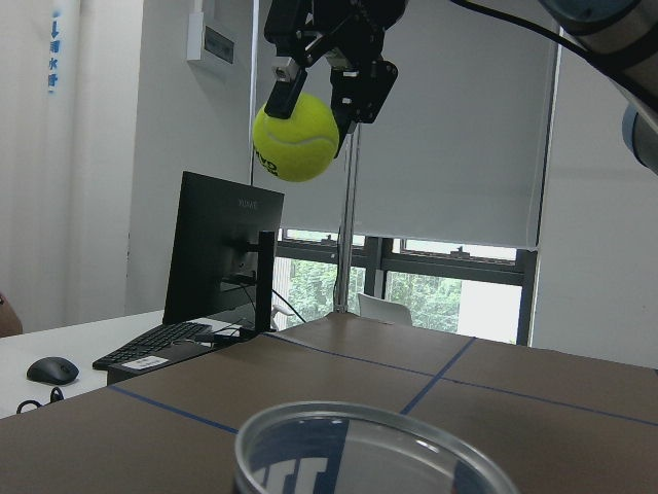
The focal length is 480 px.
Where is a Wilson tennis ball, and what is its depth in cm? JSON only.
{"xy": [295, 146], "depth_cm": 34.2}
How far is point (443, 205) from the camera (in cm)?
240.3
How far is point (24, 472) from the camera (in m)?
0.47
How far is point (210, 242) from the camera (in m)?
1.05
